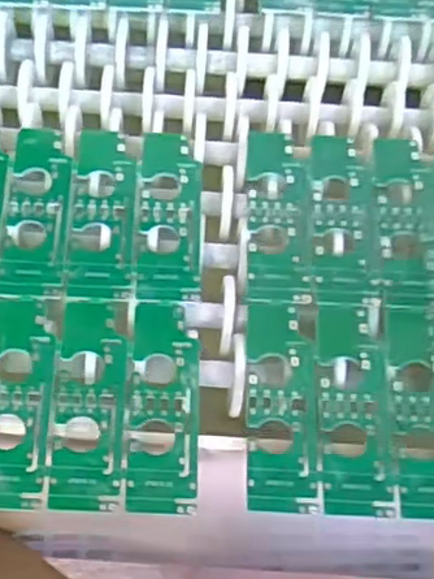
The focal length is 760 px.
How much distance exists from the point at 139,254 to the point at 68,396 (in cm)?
8.5

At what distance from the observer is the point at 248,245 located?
15.64 inches

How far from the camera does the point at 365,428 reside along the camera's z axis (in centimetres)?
34.9

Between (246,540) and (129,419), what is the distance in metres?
0.307

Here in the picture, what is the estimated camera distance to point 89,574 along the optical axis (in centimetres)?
118.8

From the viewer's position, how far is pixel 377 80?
0.496m

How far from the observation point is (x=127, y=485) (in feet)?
1.068

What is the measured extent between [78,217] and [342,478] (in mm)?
187

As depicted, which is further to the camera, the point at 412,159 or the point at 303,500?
the point at 412,159

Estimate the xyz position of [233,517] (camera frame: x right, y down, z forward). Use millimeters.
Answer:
(14, 188, 610)

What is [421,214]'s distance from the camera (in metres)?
0.414

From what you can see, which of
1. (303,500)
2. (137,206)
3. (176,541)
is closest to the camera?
(303,500)

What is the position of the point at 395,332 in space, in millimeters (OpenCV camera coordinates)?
(87, 22, 377)

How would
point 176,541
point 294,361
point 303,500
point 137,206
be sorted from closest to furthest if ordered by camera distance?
point 303,500 < point 294,361 < point 137,206 < point 176,541

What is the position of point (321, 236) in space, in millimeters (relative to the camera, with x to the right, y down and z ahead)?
(53, -26, 402)

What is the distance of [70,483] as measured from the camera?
32.3cm

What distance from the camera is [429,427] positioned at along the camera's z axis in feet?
1.153

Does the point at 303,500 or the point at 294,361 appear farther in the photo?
the point at 294,361

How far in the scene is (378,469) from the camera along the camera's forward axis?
340 mm

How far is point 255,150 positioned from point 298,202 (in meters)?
0.041

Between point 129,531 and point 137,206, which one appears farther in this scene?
point 129,531

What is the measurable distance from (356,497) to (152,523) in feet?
1.043
